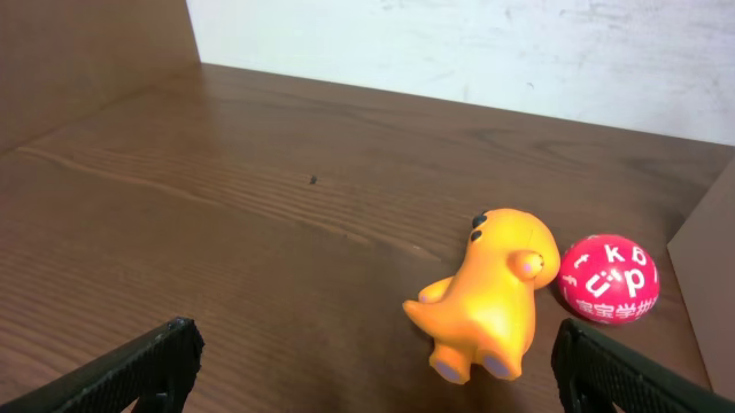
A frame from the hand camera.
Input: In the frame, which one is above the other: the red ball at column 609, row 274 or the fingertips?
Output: The red ball at column 609, row 274
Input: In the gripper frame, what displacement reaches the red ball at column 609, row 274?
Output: Right: 0.158 metres / down: 0.076 metres / forward: 0.130 metres
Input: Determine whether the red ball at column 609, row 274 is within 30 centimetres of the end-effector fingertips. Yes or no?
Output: Yes
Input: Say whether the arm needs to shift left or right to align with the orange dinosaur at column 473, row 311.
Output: Right
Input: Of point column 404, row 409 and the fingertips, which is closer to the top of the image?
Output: The fingertips
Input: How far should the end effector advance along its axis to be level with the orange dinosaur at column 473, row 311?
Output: Approximately 0.092 metres
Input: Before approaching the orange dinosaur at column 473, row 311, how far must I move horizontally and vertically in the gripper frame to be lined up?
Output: Right: 0.058 metres / down: 0.073 metres
